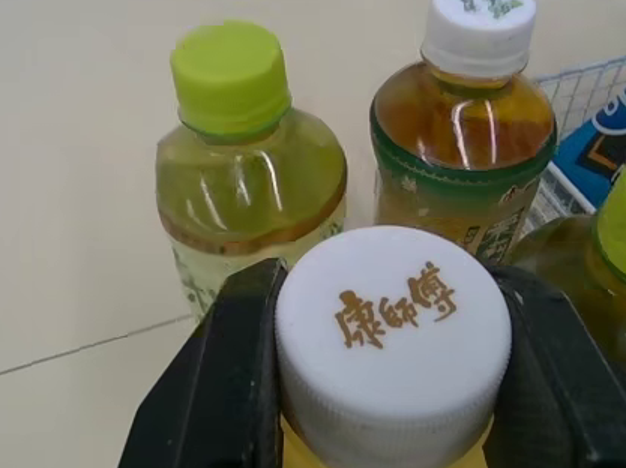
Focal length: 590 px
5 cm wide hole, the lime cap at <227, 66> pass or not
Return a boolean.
true

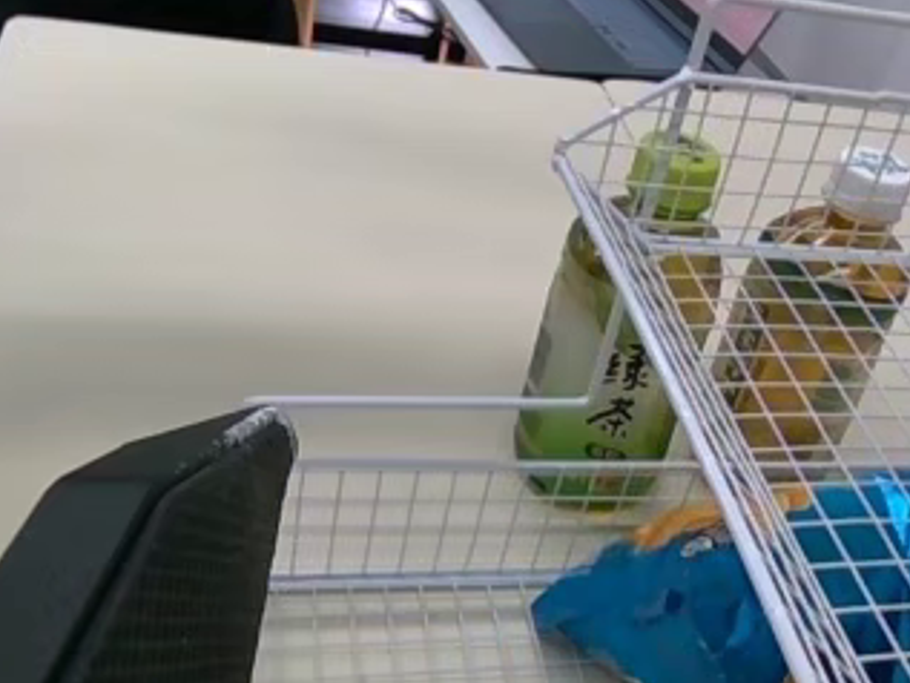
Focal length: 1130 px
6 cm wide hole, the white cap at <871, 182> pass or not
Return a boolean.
true

